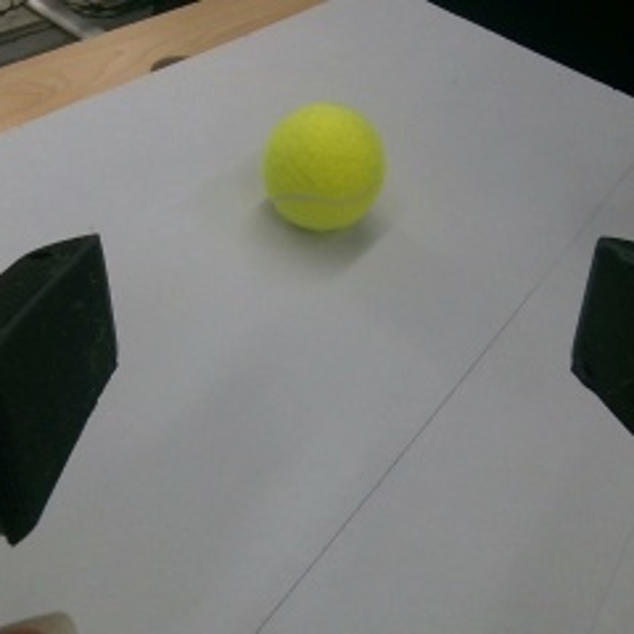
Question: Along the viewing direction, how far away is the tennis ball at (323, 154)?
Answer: Maybe 0.280 metres.

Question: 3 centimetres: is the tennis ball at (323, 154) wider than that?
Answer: Yes.

